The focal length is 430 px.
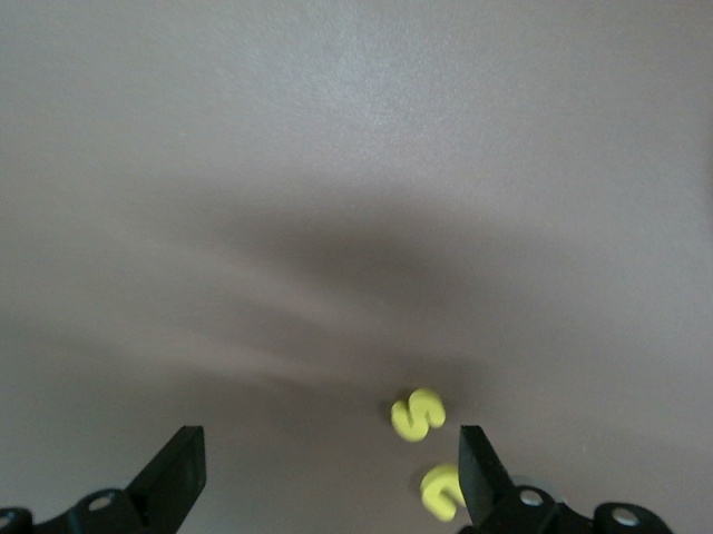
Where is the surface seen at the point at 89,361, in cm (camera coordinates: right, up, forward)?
(-13.5, -4.5, 21.4)

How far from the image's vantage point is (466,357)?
0.687 feet

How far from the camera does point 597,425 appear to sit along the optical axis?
21.8 cm

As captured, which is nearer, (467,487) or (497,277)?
(467,487)

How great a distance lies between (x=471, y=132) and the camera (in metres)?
0.183

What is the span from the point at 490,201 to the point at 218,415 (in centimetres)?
16.9

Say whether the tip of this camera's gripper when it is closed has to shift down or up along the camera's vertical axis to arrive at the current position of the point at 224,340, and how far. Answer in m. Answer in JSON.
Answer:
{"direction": "up", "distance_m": 0.029}

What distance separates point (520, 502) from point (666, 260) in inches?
5.92

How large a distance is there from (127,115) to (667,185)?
0.236m

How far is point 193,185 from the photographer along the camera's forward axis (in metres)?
0.190

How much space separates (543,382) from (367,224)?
0.117 m

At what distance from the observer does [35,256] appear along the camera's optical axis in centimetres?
20.0

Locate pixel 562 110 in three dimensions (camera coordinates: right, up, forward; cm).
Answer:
(8.5, 6.8, 18.0)

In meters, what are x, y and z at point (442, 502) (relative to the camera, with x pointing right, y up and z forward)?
(0.043, -0.120, 0.222)

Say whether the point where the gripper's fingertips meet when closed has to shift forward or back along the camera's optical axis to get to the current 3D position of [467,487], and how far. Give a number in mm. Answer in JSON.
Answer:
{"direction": "back", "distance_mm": 28}

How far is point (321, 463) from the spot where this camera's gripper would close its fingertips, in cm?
7.4

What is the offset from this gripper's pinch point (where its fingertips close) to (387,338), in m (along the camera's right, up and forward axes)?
(0.023, 0.030, 0.043)

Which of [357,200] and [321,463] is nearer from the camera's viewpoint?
[357,200]

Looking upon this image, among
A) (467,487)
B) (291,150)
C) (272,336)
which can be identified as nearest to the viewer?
(467,487)

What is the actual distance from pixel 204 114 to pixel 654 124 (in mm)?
190

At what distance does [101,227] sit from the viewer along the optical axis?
7.72 inches

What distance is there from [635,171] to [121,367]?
10.11 inches

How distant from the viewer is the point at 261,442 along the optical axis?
22.4cm

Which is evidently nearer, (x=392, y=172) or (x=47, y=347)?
(x=392, y=172)

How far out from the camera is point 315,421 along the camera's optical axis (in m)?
0.220

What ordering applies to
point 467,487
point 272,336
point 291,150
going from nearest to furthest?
point 467,487, point 291,150, point 272,336

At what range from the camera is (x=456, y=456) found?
0.224 meters
